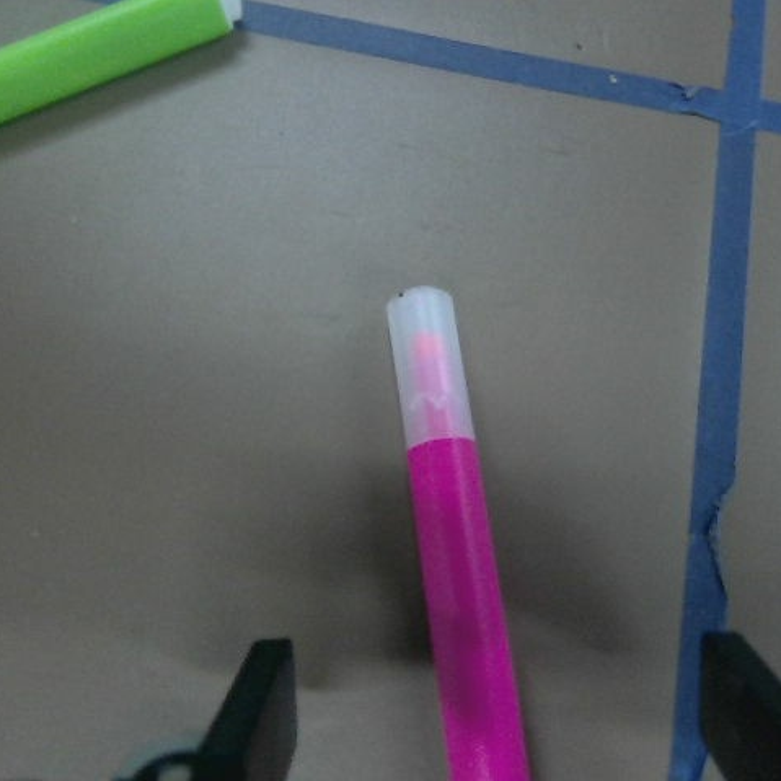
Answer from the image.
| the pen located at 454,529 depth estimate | 6 inches. |
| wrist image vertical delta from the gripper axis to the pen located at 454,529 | Up by 1 inch. |
